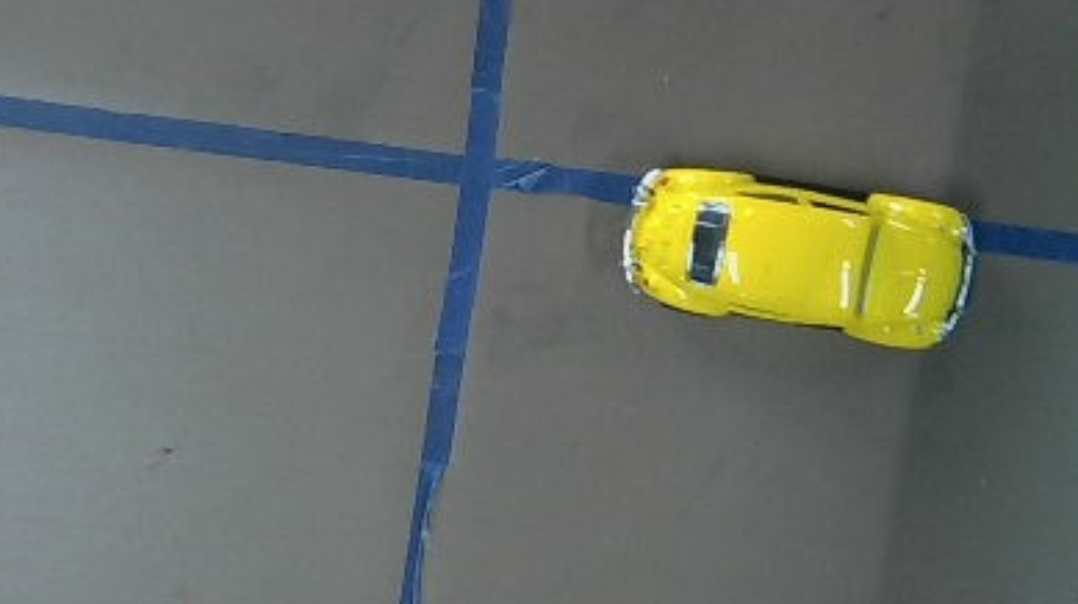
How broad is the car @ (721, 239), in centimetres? 4.2
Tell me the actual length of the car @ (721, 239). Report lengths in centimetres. 10.8
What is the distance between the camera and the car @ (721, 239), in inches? 16.0
